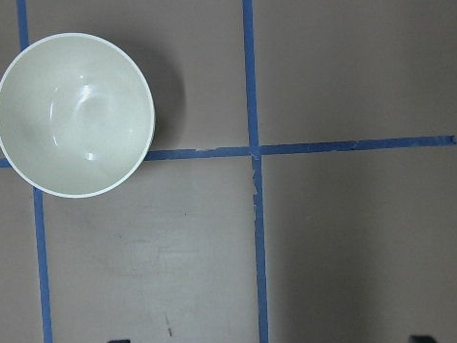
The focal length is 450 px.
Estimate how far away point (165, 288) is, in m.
0.489
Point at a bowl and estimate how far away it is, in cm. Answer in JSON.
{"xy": [75, 114], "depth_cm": 47.5}
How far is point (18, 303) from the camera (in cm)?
50.0
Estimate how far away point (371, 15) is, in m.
0.452
